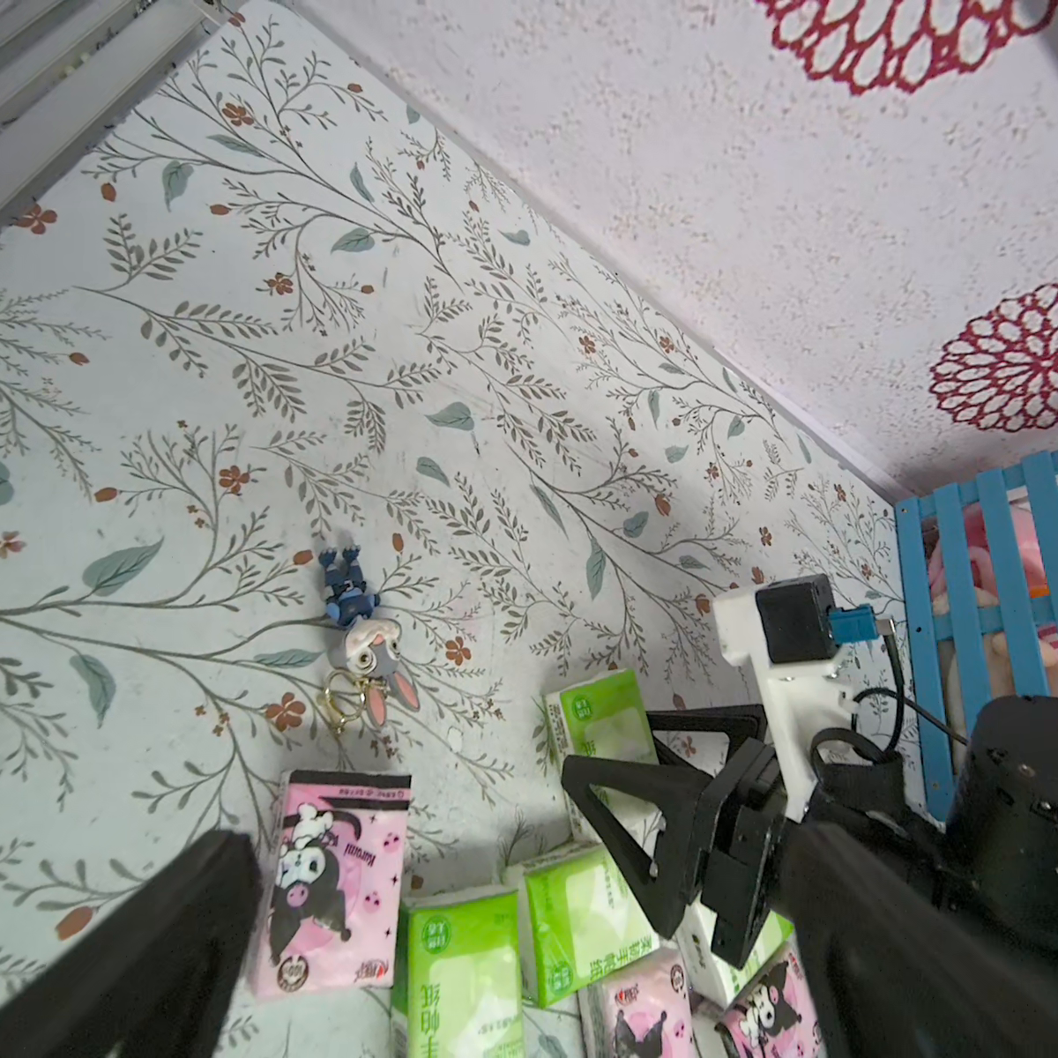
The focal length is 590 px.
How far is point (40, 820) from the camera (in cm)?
20.9
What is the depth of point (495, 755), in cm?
31.7
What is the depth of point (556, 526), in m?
0.387
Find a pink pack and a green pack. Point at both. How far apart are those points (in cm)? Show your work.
Pink pack: at (328, 931), depth ≈ 23.1 cm
Green pack: at (458, 935), depth ≈ 25.3 cm
Gap in the image plane ≈ 5.0 cm
Depth gap = 25.3 − 23.1 = 2.2 cm
Distance = √(gap in the image plane² + depth gap²) = √(5.0² + 2.2²) = 5.5 cm
